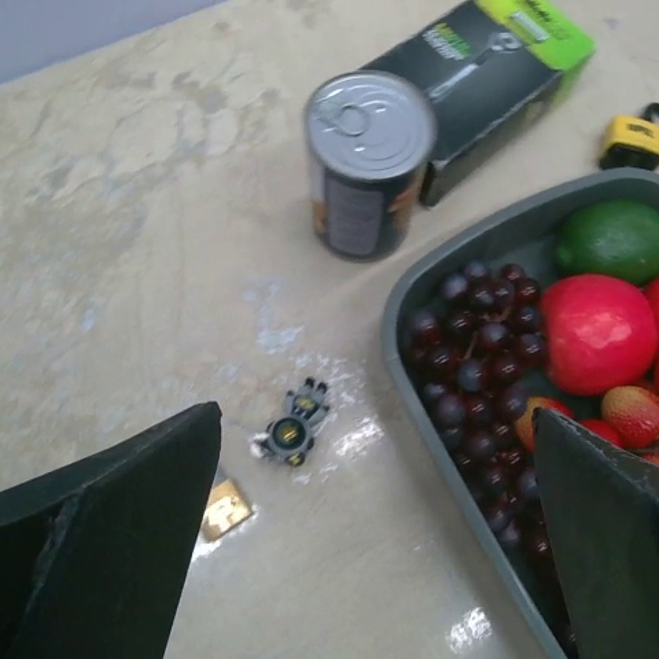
(1) Tell me how wide the spiky orange fruit at (640, 418) is.
Solution: 3.0 cm
(2) closer one? the padlock at (634, 140) / the spiky orange fruit at (640, 418)
Solution: The spiky orange fruit
